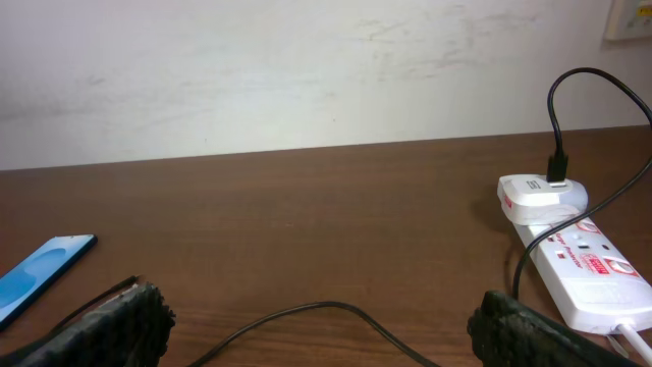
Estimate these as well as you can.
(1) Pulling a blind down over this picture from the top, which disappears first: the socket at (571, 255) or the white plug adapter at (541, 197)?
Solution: the white plug adapter
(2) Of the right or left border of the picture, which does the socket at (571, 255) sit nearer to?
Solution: right
